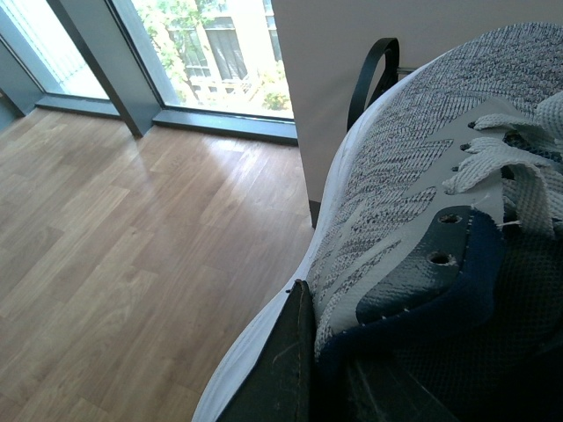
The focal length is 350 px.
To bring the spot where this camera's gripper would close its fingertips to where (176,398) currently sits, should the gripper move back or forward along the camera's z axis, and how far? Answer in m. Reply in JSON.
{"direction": "forward", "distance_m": 0.716}

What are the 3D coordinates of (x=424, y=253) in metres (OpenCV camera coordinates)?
(0.030, 0.008, 0.074)

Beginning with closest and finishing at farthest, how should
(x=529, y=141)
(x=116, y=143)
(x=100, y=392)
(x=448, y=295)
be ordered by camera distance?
(x=448, y=295) < (x=529, y=141) < (x=100, y=392) < (x=116, y=143)

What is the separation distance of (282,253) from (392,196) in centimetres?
94.6

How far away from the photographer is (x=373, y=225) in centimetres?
9.4

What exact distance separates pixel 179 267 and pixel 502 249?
1.072 meters

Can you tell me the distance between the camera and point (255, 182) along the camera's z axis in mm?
1285

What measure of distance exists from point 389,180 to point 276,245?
96.3cm

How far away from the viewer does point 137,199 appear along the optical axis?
1.341m

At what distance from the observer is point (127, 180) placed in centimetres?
143.6

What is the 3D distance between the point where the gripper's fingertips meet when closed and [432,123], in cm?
7.0

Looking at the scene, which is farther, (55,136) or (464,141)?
(55,136)

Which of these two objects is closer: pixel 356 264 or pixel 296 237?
pixel 356 264

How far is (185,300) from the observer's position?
991 millimetres

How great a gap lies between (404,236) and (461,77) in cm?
8.9

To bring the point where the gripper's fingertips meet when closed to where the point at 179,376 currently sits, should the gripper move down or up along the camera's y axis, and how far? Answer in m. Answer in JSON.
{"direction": "down", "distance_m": 0.371}

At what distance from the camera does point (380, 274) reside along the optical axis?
0.244 feet

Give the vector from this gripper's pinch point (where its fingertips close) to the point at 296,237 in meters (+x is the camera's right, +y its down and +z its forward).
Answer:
(0.035, 0.046, 0.969)

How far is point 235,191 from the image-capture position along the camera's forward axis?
127.0 cm

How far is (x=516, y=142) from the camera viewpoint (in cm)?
10.2

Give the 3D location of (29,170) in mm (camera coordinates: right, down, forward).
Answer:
(-1186, -213, 1637)

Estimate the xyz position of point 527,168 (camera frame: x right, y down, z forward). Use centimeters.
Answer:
(6.0, -1.2, 8.5)

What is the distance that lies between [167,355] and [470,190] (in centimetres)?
94.4

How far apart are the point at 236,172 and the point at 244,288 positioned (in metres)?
0.522

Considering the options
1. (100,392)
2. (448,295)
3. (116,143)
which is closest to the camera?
(448,295)

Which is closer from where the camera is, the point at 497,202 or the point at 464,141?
the point at 497,202

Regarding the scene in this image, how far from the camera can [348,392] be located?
0.065 meters
